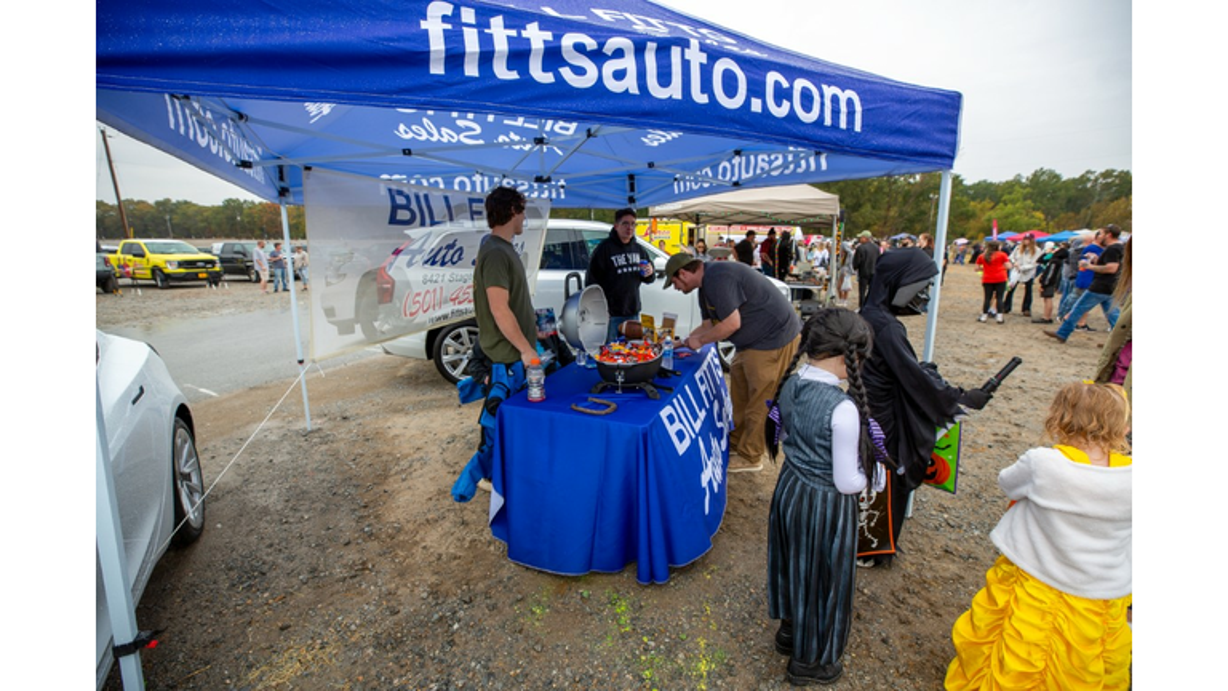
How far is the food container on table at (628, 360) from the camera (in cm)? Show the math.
Edge pixels: (595, 364), (661, 361)
Real size ~ 33.9 cm
Size in pixels = sqrt((661 - 595)**2 + (364 - 361)**2) = 66 px
Focal length ~ 510 px
Distance from the camera = focal length * real size / size in pixels = 510 * 33.9 / 66 = 262.0 cm
